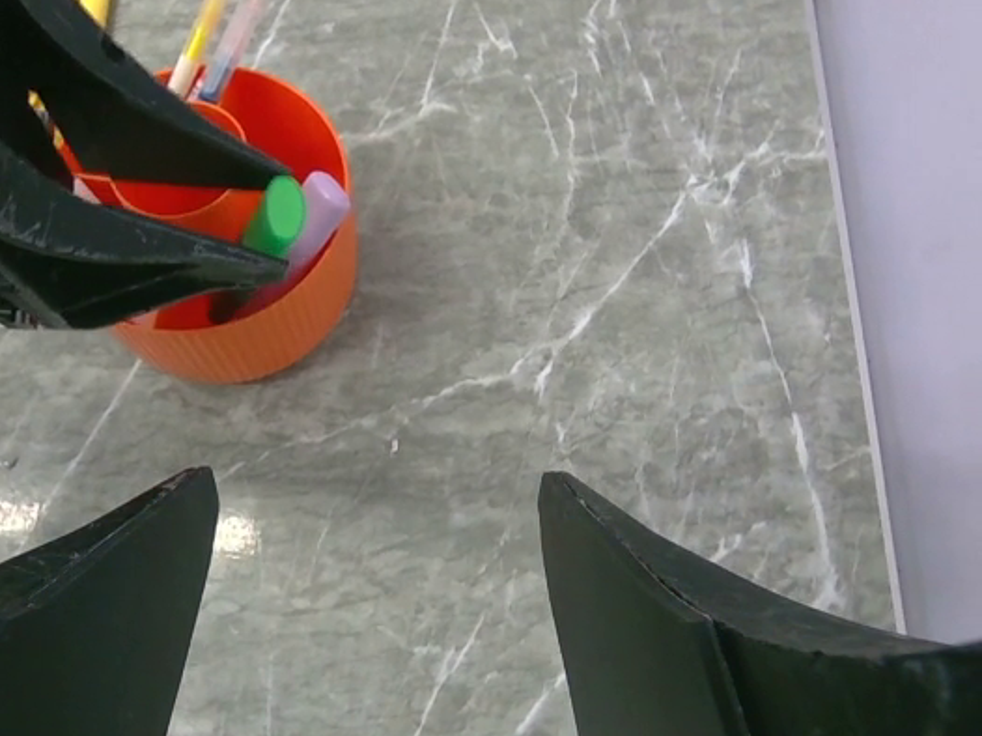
1. Operator question: is the pen at (191, 55) on the right of the gripper? Reply YES or NO.
NO.
2. Please estimate how far the pen at (191, 55) lies ahead of the gripper tips along its pointing axis.
0.27 meters.
